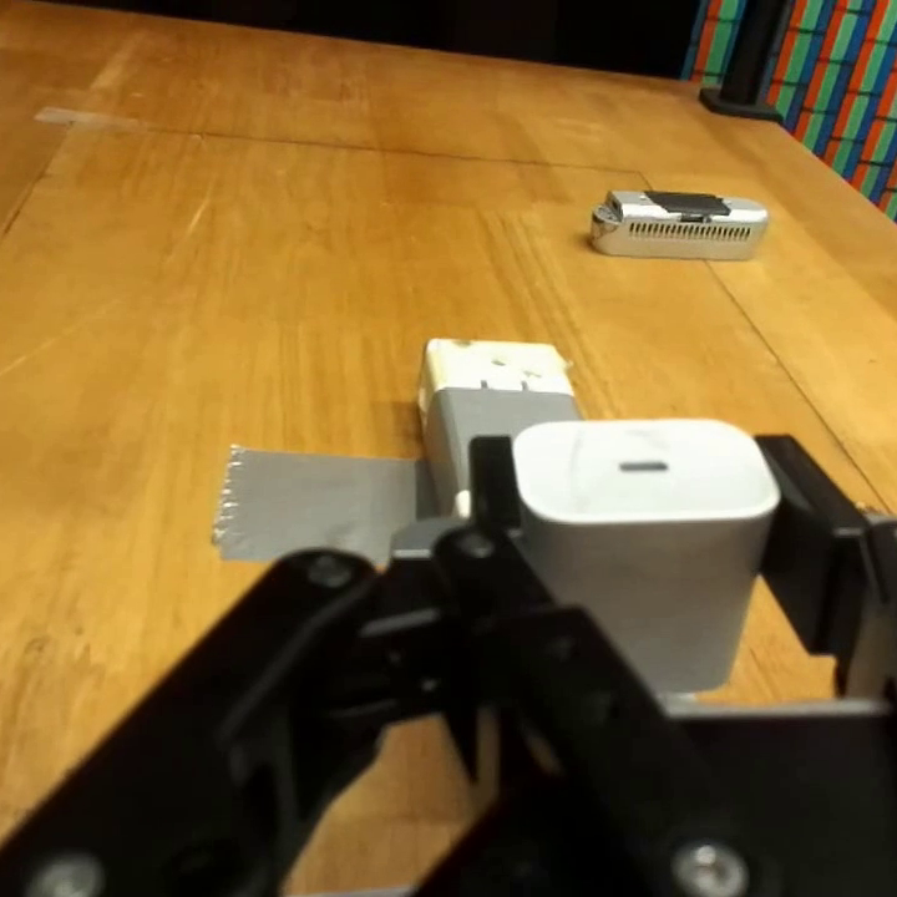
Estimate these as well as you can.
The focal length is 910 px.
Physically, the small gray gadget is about 8.7 cm in length.
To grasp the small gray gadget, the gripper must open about 3.0 cm.
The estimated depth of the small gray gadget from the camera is 43.4 cm.
